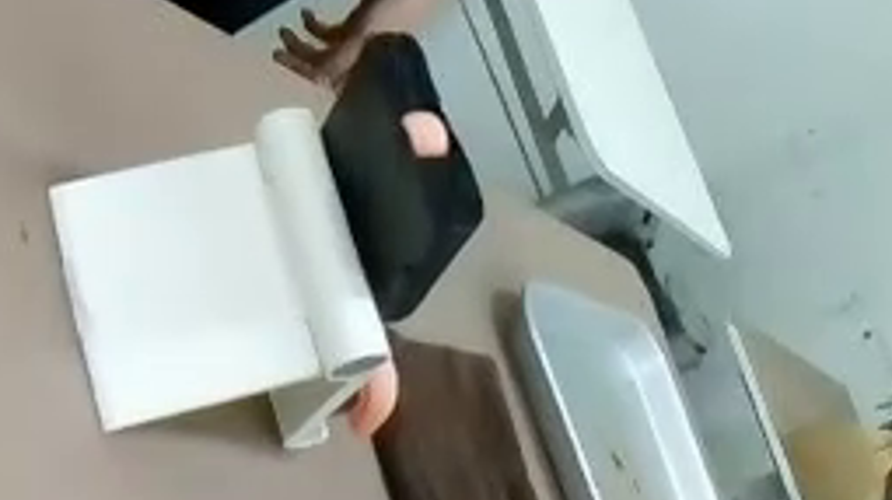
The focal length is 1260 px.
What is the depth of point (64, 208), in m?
0.46
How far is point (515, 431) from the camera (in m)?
0.83
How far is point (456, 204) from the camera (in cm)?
43.8
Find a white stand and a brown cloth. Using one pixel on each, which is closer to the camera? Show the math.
White stand: pixel (215, 277), depth ≈ 47.2 cm
Brown cloth: pixel (452, 463), depth ≈ 69.5 cm
Depths: 47.2 < 69.5
Answer: white stand
